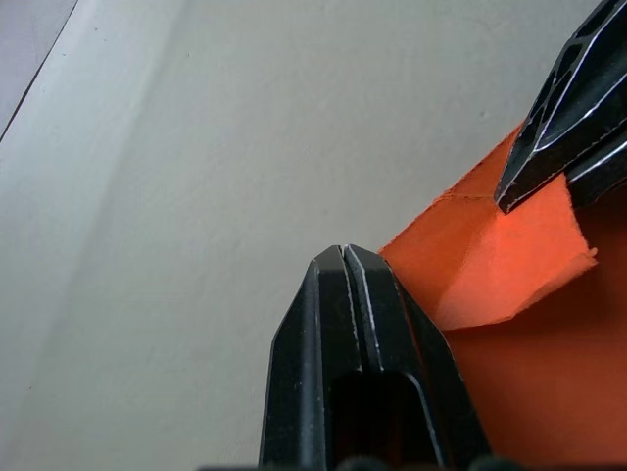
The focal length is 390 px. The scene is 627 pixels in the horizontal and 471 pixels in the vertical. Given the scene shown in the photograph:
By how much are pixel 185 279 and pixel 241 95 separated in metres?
0.068

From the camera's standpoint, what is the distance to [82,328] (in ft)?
0.360

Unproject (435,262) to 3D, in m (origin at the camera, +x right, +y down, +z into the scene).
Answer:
(0.031, 0.007, 0.097)

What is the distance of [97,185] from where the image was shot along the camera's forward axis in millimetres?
132

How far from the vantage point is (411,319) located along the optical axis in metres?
0.069

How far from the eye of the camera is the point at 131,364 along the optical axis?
10.2 centimetres

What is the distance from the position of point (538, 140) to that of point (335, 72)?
7.4 cm

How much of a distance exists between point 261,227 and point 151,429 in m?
0.059

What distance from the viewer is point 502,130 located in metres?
0.109

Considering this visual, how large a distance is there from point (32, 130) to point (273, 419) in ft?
0.517

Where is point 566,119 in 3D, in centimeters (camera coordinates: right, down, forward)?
(5.2, -2.3, 7.8)

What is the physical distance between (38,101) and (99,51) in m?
0.033

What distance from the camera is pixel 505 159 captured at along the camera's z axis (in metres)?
0.106

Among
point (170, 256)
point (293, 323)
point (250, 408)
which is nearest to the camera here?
point (293, 323)

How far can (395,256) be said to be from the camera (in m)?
0.102

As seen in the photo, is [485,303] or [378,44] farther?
[378,44]

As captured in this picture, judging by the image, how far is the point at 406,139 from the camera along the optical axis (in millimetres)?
114

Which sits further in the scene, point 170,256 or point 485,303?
point 170,256

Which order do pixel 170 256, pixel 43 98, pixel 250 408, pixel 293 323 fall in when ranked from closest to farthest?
pixel 293 323 → pixel 250 408 → pixel 170 256 → pixel 43 98

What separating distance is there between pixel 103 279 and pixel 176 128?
5.7 centimetres

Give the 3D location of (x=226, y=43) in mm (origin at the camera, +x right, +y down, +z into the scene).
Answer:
(-34, -74, 150)

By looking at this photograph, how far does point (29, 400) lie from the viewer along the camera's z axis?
103 millimetres

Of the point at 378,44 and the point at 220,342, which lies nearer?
the point at 220,342
